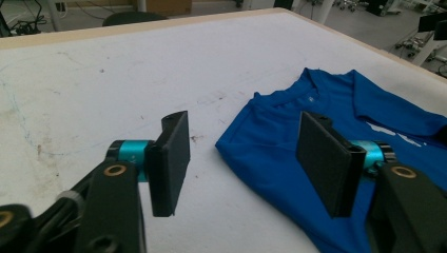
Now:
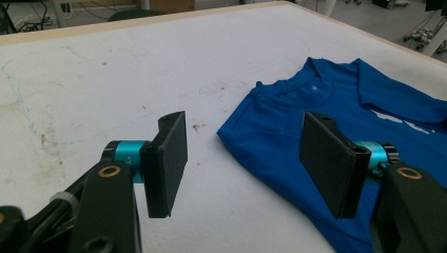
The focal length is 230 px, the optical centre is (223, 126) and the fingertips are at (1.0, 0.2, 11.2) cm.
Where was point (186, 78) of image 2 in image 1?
[184, 87]
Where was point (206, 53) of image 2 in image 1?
[204, 61]
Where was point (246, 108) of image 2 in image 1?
[244, 119]
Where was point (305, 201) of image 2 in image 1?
[302, 216]
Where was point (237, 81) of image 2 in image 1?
[235, 91]
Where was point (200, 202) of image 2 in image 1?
[198, 217]
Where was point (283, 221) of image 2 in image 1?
[280, 236]
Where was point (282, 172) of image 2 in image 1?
[279, 186]
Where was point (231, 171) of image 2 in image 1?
[229, 185]
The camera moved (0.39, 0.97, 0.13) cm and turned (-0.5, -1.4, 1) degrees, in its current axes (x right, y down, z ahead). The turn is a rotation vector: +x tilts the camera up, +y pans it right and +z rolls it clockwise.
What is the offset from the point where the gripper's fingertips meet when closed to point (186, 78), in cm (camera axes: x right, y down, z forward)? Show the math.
Match in image 1: (184, 87)
Lens distortion: small
Corrected for the turn = (184, 87) rotated by (0.5, 1.4, -1) degrees = (189, 86)
Disparity in y = 86 − 78 = 8 px, too small to triangulate
Depth ≈ 28.3 cm
Right of the camera = (x − centre x) × depth / focal length = (186 − 223) × 28.3 / 230 = -4.6 cm
Down from the camera = (y − centre y) × depth / focal length = (78 − 126) × 28.3 / 230 = -5.9 cm
Offset = (right, down, depth) − fingertips = (-4.6, -5.9, 28.3) − (1.0, 0.2, 11.2) = (-5.6, -6.1, 17.1) cm
Is that point where the fingertips would close? no
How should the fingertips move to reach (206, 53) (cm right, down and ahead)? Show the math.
Match in image 1: (204, 61)
Lens distortion: small
Corrected for the turn = (204, 61) rotated by (0.5, 1.4, -1) degrees = (208, 59)
Disparity in y = 59 − 53 = 6 px, too small to triangulate
Depth ≈ 33.9 cm
Right of the camera ≈ -2.6 cm
Down from the camera ≈ -10.9 cm
Offset = (right, down, depth) − fingertips = (-2.6, -10.9, 33.9) − (1.0, 0.2, 11.2) = (-3.6, -11.1, 22.7) cm
Is that point where the fingertips would close? no
